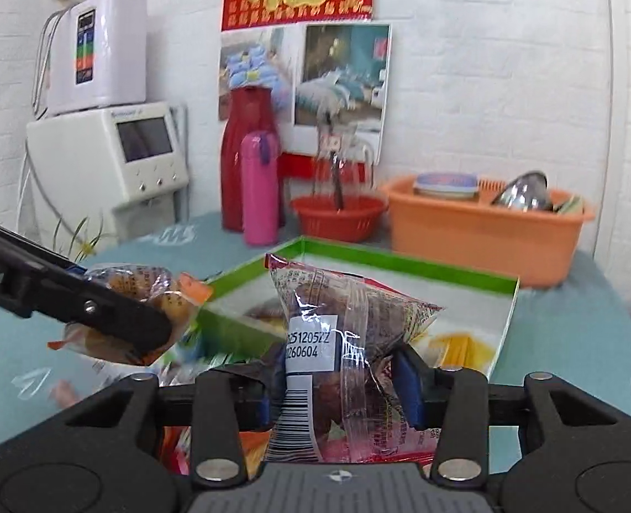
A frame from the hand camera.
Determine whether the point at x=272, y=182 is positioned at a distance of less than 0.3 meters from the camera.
no

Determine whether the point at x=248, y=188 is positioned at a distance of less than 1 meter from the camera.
yes

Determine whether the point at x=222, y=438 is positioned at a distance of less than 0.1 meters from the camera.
yes

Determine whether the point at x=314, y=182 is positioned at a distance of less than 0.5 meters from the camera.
no

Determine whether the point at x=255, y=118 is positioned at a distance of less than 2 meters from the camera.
yes

